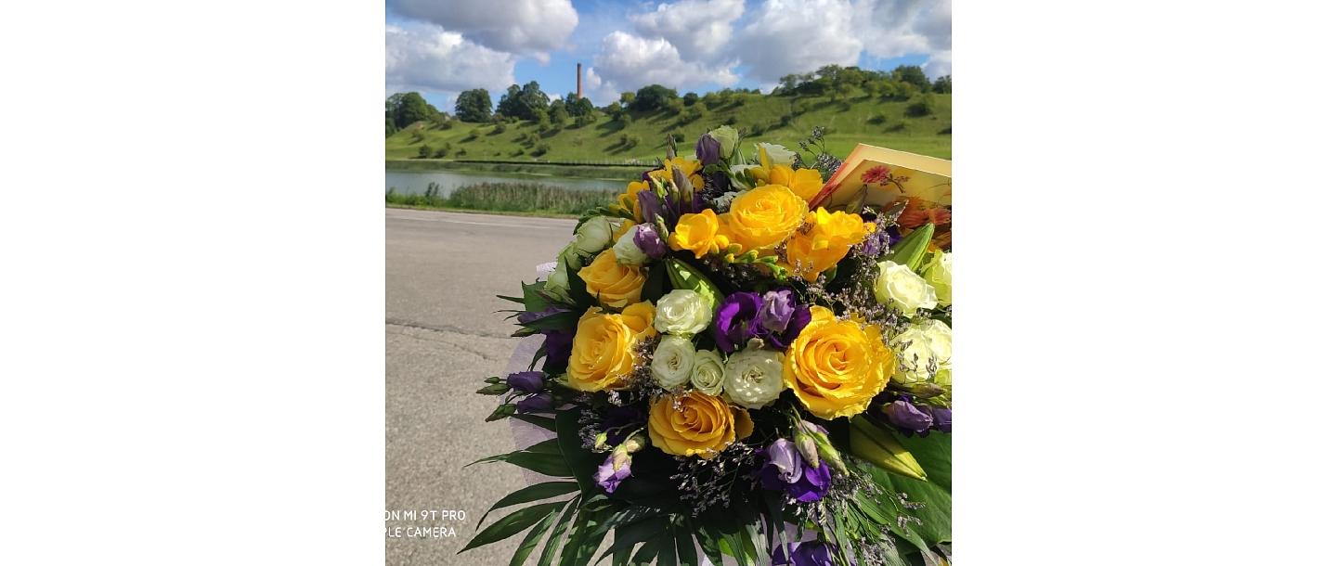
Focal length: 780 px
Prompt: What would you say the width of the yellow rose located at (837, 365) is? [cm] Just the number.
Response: 7.5

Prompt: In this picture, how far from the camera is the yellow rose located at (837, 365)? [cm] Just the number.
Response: 53.7

